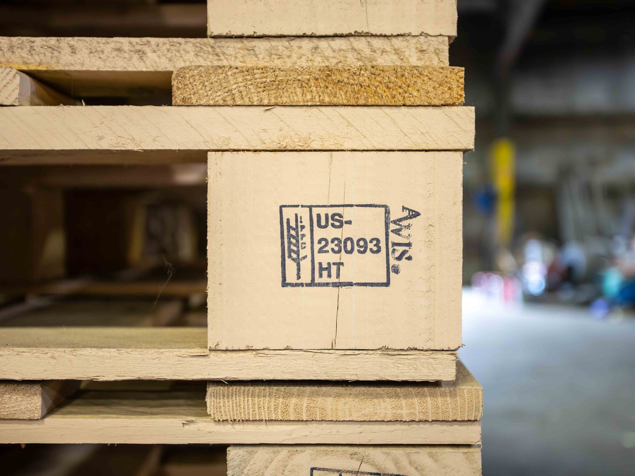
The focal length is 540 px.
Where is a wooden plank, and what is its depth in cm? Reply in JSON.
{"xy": [320, 85], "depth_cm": 26.3}
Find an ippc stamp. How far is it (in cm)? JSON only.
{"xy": [334, 245], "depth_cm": 26.6}
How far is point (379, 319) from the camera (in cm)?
26.5
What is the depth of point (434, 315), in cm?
26.6
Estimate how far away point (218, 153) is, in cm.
26.3
